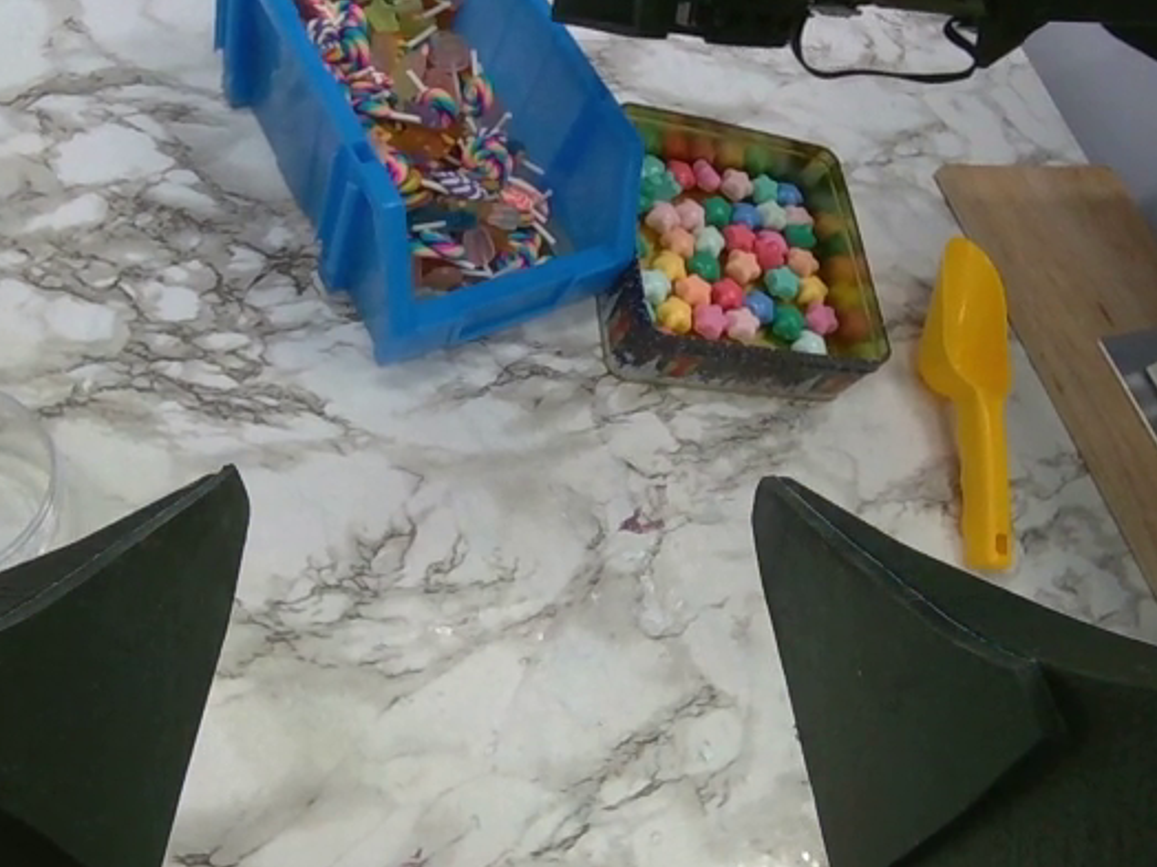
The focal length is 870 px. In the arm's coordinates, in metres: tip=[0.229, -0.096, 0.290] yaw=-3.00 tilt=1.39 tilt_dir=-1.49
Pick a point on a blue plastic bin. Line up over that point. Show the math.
Blue plastic bin: pixel (570, 126)
Spot straight below the gripper: (306, 716)
Gap right in the picture ≈ 0.095 m
Gap up in the picture ≈ 0.302 m
Picture right, in the arm's axes = (cos(yaw), sin(yaw)) = (cos(-3.00), sin(-3.00)) = (-0.990, -0.141)
Picture up, in the arm's axes = (-sin(yaw), cos(yaw)) = (0.141, -0.990)
Move = gap right · picture right + gap up · picture up = 0.095 · (-0.990, -0.141) + 0.302 · (0.141, -0.990) = (-0.051, -0.312) m
Target = tip + move = (0.229, -0.096) + (-0.051, -0.312) = (0.178, -0.408) m
Length of the move = √((-0.051)² + (-0.312)²) = 0.316 m
Lined up already (within 0.02 m)? 0.316 ≥ 0.02, so no
